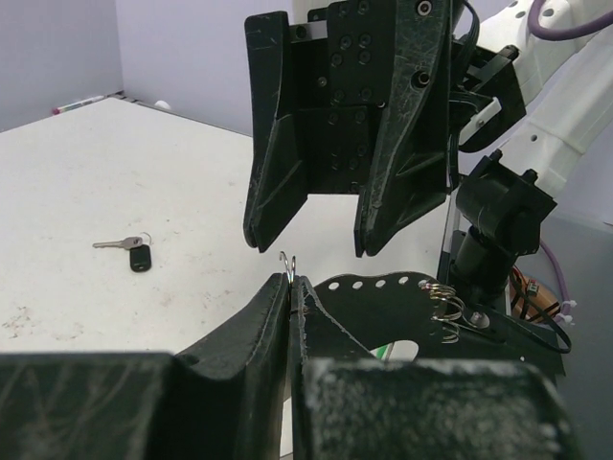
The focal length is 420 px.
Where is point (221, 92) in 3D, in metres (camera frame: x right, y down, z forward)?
(-0.174, -0.282, 0.852)

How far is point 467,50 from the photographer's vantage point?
27.7 centimetres

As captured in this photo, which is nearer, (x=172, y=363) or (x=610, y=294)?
(x=172, y=363)

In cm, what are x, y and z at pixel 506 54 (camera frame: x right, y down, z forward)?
(14.6, -12.9, 30.4)

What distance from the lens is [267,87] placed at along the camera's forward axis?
0.21 meters

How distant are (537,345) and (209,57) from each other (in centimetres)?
75.0

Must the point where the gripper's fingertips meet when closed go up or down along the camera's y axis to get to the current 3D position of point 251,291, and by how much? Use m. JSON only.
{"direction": "down", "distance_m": 0.047}

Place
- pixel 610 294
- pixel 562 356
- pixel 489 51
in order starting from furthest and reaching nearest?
pixel 610 294 > pixel 562 356 > pixel 489 51

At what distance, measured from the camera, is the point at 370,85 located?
0.21 m

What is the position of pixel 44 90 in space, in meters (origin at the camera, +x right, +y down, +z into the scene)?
(-0.487, -0.259, 0.764)

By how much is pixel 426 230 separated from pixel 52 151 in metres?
0.58

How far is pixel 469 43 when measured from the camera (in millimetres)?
277

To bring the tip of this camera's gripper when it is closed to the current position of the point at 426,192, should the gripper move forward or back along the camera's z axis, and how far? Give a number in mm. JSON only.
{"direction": "forward", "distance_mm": 60}

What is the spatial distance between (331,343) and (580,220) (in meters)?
0.77

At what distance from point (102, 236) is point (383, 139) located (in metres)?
0.41

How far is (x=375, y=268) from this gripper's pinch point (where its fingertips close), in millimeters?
373

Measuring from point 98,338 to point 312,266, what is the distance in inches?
9.35

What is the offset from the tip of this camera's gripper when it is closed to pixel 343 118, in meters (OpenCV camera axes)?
(0.025, -0.078, 0.070)

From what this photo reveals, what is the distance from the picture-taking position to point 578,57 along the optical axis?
0.39 m

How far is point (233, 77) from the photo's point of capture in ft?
2.71

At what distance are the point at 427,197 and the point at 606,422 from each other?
32.5cm

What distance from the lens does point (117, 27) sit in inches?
34.11

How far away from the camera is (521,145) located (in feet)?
1.37

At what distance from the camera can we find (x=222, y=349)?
79 millimetres

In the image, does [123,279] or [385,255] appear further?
[385,255]

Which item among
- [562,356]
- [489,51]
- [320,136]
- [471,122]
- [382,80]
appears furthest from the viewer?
[562,356]

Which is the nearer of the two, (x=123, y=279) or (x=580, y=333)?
(x=123, y=279)
